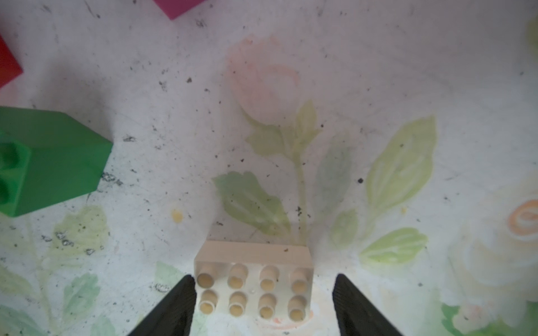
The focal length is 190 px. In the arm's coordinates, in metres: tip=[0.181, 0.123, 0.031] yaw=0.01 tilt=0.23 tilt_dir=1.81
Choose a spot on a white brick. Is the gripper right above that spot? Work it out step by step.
White brick: pixel (253, 253)
Where the gripper would land: (265, 281)
Offset right in the picture ≈ -0.007 m
Offset up in the picture ≈ 0.007 m
Picture right, in the arm's axes = (cos(yaw), sin(yaw)) = (cos(0.01), sin(0.01)) = (1.000, 0.010)
Picture up, in the arm's axes = (-sin(yaw), cos(yaw)) = (-0.010, 1.000)
Move = offset right * picture right + offset up * picture up = -0.007 * (1.000, 0.010) + 0.007 * (-0.010, 1.000) = (-0.007, 0.007) m
Goal = tip + move = (0.181, 0.123) + (-0.007, 0.007) = (0.174, 0.130) m
Distance to move = sqrt((-0.007)^2 + 0.007^2) = 0.010 m
Lined up (within 0.02 m)? 0.010 < 0.02, so yes
